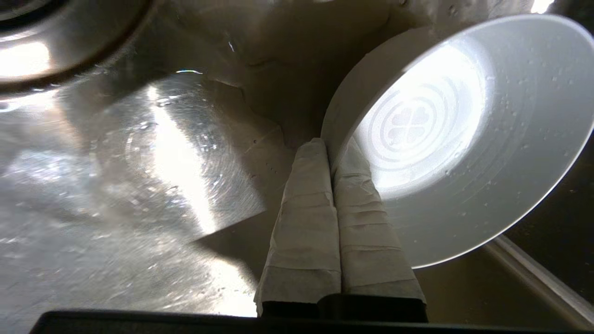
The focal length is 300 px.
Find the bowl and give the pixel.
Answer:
(464, 129)

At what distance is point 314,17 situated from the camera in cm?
12.8

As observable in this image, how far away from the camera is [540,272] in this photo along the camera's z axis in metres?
0.229

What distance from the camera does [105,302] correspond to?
0.168 meters

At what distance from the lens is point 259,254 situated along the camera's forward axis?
195 mm
